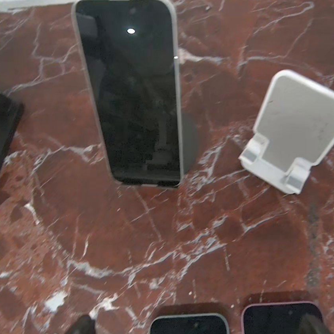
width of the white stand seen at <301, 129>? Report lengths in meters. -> The white stand seen at <301, 129>: about 0.067 m.
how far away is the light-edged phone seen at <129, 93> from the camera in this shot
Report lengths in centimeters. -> Maybe 21.0 cm.
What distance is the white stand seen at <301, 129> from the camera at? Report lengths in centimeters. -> It's about 22.5 cm away.
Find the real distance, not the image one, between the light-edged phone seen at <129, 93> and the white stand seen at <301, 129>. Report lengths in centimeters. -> Roughly 14.4 cm.
